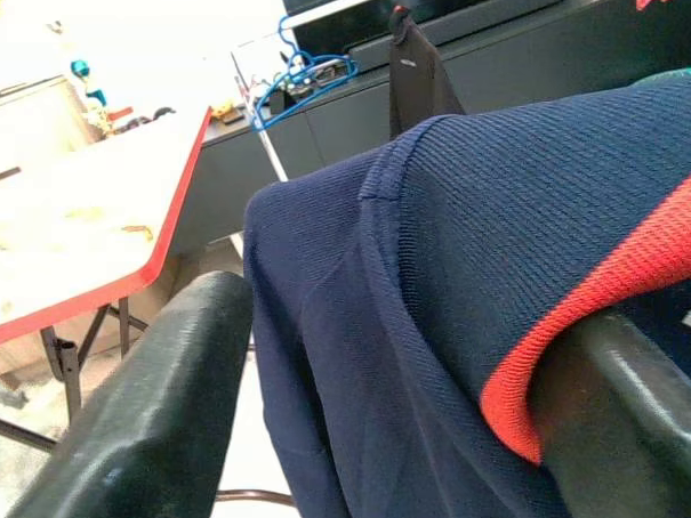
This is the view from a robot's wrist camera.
Question: Camera distance of the spot at (179, 139), in m? Just the number.
Answer: 0.838

Question: Camera distance of the spot at (221, 451), in m? Just the number.
Answer: 0.070

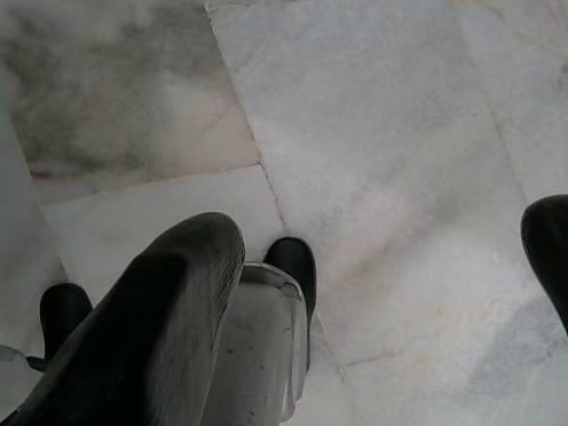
Question: Camera distance of the spot at (359, 306), in m? Just the number.
Answer: 0.620

Question: Camera distance of the spot at (432, 251), in m? Just the number.
Answer: 0.615

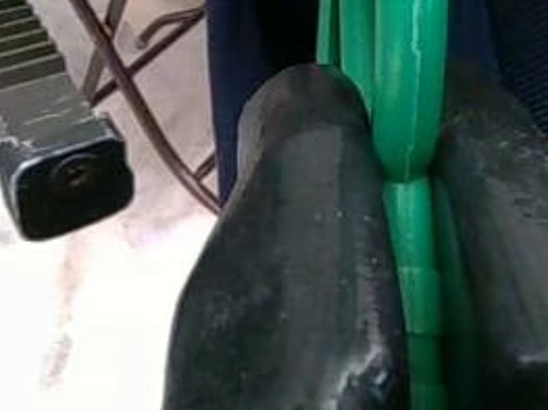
Question: Camera distance of the spot at (361, 265), in m? Just the number.
Answer: 0.062

Question: Camera distance of the spot at (173, 346), in m? Just the number.
Answer: 0.063

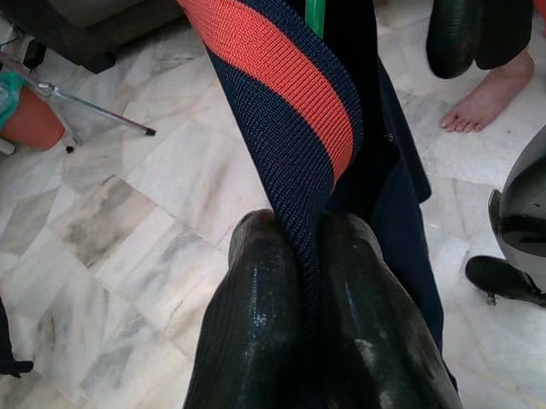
Question: Camera distance of the spot at (37, 244), in m? Just the number.
Answer: 1.322

Question: Camera distance of the spot at (144, 220), in m? Just the number.
Answer: 1.148

